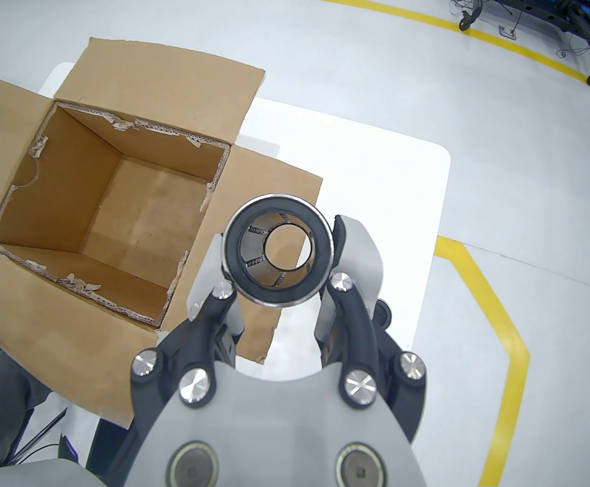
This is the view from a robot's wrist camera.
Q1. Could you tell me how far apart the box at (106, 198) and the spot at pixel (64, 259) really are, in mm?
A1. roughly 147 mm

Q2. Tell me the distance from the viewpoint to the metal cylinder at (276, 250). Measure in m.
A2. Roughly 0.253 m from the viewpoint.

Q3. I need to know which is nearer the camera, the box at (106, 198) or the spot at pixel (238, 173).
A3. The spot at pixel (238, 173) is closer to the camera.

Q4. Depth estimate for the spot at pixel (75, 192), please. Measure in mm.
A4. 379 mm.

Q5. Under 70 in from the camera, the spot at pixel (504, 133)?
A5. yes

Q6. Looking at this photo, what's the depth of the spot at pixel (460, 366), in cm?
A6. The spot at pixel (460, 366) sits about 84.2 cm away.

